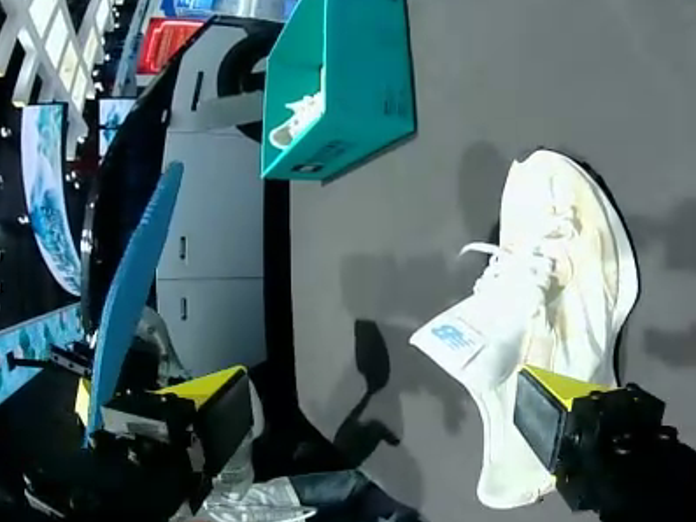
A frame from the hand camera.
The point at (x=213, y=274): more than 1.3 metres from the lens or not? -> yes
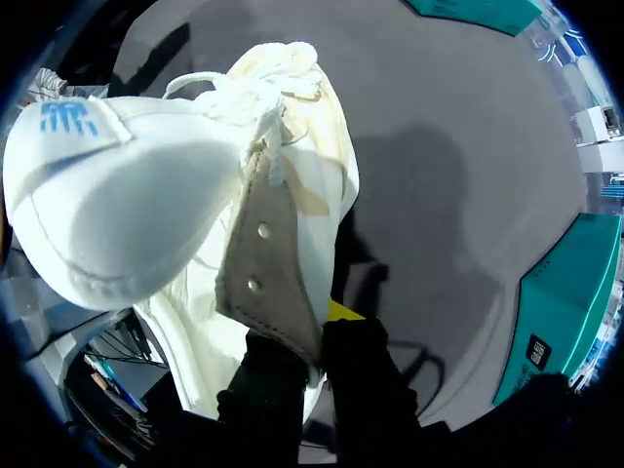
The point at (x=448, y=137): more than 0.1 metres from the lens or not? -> yes
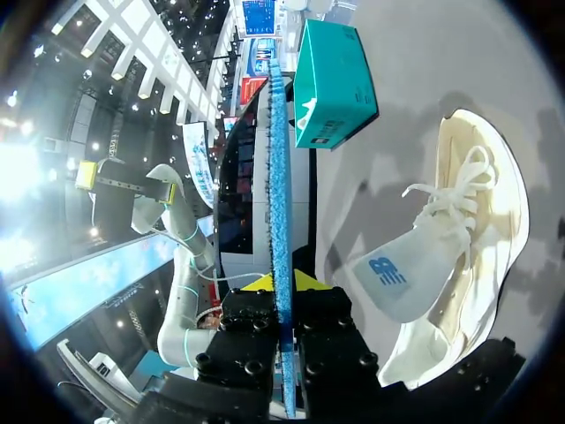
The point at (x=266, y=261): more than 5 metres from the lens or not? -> no
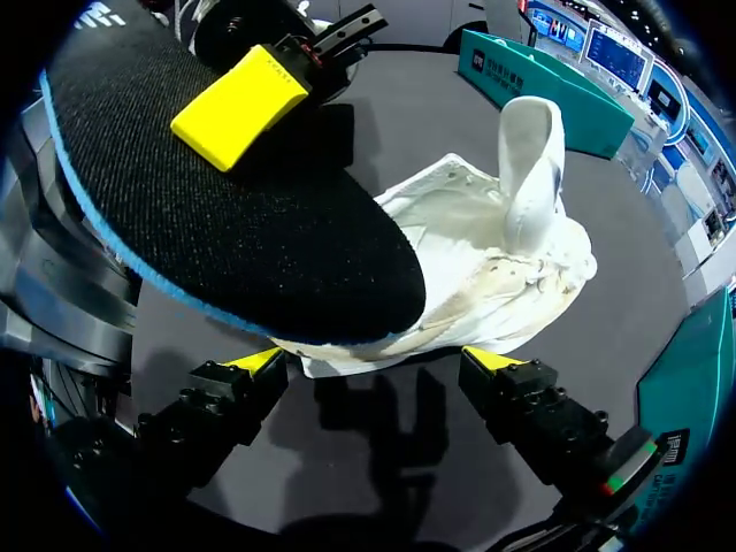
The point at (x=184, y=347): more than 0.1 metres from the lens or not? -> yes
